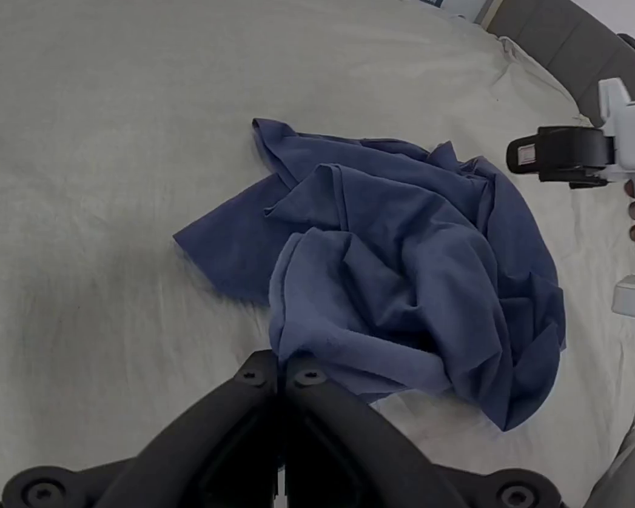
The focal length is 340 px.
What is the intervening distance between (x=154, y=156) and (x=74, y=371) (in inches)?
6.91

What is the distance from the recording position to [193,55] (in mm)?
336

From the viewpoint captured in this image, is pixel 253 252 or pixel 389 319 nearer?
pixel 389 319

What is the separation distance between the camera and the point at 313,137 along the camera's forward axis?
30.1cm

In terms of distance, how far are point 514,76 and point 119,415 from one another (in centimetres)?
98.3

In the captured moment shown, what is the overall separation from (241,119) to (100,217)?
0.533 feet

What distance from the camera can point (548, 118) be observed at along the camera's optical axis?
2.148ft

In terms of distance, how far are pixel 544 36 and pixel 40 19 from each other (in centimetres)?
129.1

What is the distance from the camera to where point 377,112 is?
392 mm

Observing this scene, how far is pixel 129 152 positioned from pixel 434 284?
0.249 m

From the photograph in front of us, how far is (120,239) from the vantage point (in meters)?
0.206

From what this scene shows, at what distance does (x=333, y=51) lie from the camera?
447mm

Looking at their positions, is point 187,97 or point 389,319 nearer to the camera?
point 389,319

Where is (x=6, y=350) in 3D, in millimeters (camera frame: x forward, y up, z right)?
(143, -66, -179)

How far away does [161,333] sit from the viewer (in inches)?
7.47

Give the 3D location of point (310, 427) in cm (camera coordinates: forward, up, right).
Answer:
(7.7, -4.2, -0.1)

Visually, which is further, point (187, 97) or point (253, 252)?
point (187, 97)

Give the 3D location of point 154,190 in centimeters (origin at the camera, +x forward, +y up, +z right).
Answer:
(23.4, 4.5, -12.1)

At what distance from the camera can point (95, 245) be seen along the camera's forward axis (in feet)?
0.648

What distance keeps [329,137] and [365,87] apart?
0.148 m

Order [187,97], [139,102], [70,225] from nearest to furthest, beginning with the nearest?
[70,225] < [139,102] < [187,97]

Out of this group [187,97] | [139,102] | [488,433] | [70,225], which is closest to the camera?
[70,225]

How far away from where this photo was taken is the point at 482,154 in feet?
1.432
